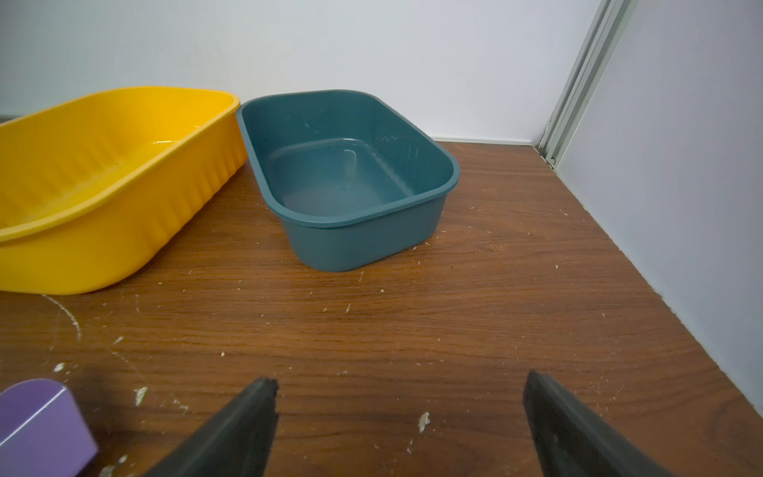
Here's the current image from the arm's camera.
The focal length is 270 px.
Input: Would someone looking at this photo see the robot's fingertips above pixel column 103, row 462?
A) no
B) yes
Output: B) yes
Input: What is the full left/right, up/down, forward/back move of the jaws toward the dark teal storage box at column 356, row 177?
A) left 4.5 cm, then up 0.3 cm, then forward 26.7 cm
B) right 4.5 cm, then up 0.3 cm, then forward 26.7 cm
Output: A) left 4.5 cm, then up 0.3 cm, then forward 26.7 cm
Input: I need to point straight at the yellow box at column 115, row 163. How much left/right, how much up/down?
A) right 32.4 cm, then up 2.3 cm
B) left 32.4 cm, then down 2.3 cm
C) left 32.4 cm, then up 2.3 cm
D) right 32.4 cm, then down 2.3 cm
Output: C) left 32.4 cm, then up 2.3 cm
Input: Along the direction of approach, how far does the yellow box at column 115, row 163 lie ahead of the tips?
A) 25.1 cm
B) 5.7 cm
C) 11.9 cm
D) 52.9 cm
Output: A) 25.1 cm
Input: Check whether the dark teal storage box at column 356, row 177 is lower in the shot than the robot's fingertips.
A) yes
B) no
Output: B) no
